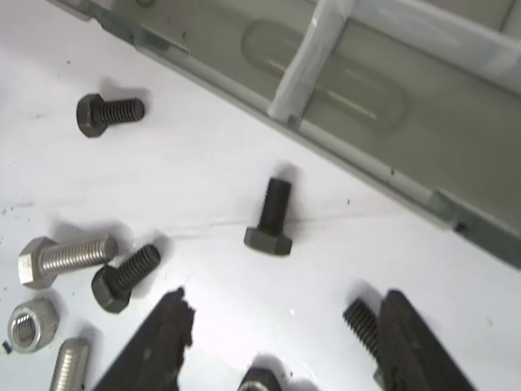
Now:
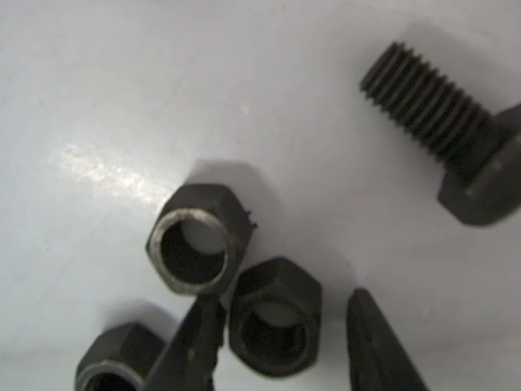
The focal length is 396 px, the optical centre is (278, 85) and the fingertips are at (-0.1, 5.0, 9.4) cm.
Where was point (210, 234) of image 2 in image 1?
out of view
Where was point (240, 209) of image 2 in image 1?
[276, 382]
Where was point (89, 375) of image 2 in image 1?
out of view
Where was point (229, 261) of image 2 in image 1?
out of view
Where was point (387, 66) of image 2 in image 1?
[354, 308]
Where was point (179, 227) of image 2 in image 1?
out of view
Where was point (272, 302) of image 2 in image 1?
out of view
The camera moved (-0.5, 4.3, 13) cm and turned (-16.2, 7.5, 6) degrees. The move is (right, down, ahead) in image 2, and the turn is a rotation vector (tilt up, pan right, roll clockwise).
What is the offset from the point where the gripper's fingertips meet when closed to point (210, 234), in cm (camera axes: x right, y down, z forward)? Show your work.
In image 1: out of view, so can't triangulate
Depth by eye ≈ 9.7 cm
Right of the camera ≈ -1.7 cm
Down from the camera ≈ 3.4 cm
Offset = (right, down, depth) - fingertips = (-1.7, 3.4, 9.7) - (-0.1, 5.0, 9.4) = (-1.6, -1.6, 0.3) cm
Would the fingertips close on that exact spot? maybe
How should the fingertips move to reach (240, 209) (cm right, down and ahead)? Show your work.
In image 1: (276, 382)
Lens distortion: small, but non-square pixels can throw off triangulation
Depth by eye ≈ 9.4 cm
Right of the camera ≈ -0.9 cm
Down from the camera ≈ 2.8 cm
Offset = (right, down, depth) - fingertips = (-0.9, 2.8, 9.4) - (-0.1, 5.0, 9.4) = (-0.8, -2.2, 0.0) cm
Would the fingertips close on that exact spot? no
